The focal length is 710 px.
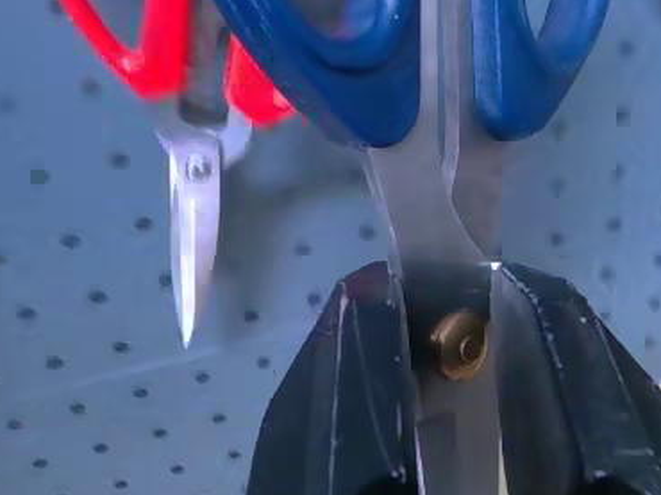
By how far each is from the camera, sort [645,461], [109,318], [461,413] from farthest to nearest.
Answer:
[109,318] → [461,413] → [645,461]

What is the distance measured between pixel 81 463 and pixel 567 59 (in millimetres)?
275

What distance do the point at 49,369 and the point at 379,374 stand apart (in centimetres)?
23.0

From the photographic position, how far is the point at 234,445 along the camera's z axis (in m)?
0.31

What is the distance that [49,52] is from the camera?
0.20 m

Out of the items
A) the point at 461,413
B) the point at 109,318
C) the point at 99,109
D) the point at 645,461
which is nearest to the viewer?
the point at 645,461

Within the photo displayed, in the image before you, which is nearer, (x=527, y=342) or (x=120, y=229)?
(x=527, y=342)

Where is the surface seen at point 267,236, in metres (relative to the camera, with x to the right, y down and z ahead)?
(-0.022, -0.004, 0.250)

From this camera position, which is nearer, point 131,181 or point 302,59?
point 302,59

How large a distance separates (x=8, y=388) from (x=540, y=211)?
211 millimetres

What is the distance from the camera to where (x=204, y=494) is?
1.075ft

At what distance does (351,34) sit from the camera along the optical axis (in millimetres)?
86

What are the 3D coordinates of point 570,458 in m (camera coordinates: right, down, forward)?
(0.023, 0.020, 0.066)

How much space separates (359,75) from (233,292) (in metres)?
0.19

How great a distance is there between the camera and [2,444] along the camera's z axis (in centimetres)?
29.4

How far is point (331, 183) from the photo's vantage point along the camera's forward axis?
0.788 feet

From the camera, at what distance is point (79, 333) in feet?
0.87

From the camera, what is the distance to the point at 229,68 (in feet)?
0.57

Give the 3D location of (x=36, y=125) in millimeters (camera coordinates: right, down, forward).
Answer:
(-88, -37, 218)

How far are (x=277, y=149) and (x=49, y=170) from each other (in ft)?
0.23

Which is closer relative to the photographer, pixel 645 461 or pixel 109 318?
pixel 645 461

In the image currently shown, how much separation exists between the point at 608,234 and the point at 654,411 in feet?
0.69

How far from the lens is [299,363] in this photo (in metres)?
0.08
